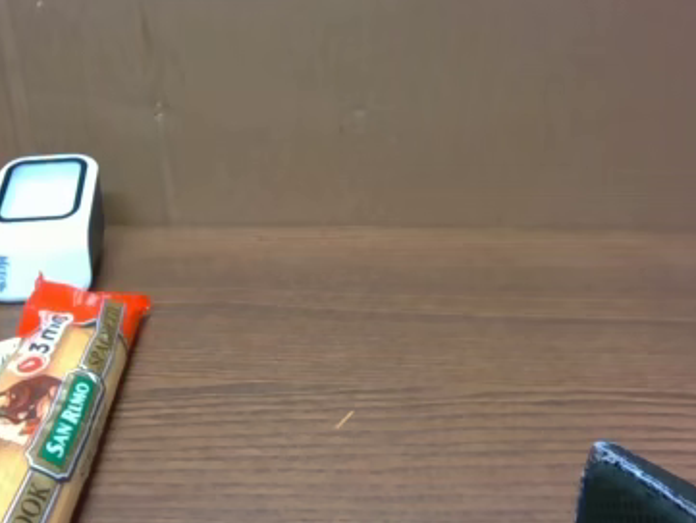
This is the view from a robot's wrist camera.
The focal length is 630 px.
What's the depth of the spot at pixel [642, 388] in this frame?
Somewhere near 16.9 in.
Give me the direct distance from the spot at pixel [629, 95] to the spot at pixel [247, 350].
Estimated: 16.7 in.
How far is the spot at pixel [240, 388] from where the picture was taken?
The spot at pixel [240, 388] sits about 16.1 in away.
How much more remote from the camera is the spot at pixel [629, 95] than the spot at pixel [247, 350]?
Estimated 6.1 in.
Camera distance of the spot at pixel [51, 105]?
Roughly 23.2 in.
